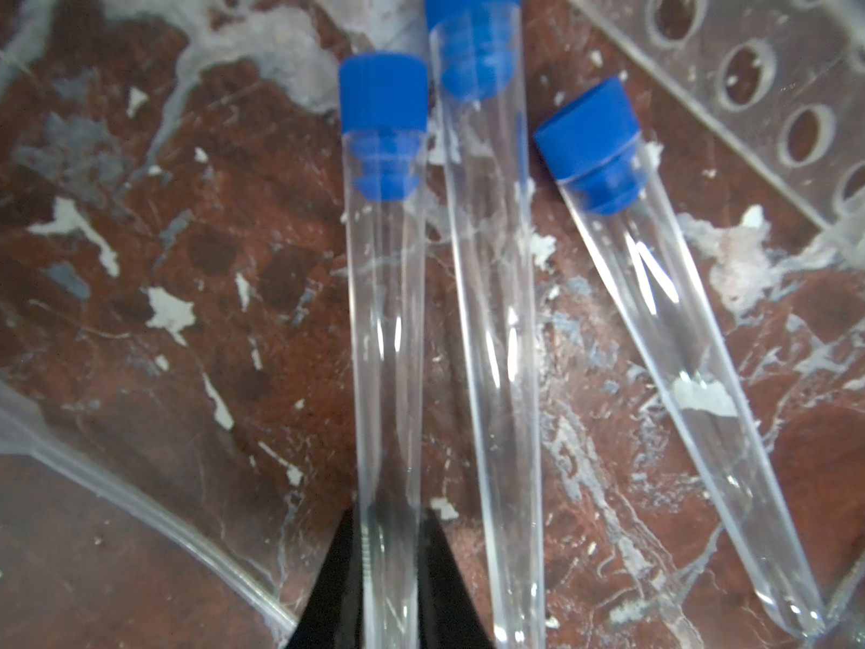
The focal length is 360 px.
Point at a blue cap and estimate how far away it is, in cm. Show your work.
Position in the image: (589, 138)
Endpoints: (570, 102), (632, 201)
Size in the image = sqrt((632 - 570)^2 + (201 - 102)^2) = 117 px
Real size ≈ 2.2 cm
Depth = focal length * real size / size in the image = 360 * 2.2 / 117 = 6.8 cm
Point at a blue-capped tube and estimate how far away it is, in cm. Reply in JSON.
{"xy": [474, 30], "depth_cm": 6.4}
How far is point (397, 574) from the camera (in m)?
0.096
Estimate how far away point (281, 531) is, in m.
0.096
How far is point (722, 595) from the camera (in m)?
0.116
